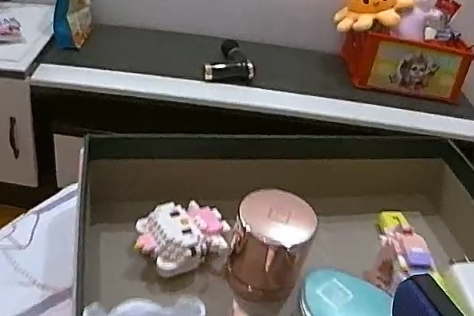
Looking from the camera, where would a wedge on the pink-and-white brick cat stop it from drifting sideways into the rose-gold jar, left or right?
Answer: right
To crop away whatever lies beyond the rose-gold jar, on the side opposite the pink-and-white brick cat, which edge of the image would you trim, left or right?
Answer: right
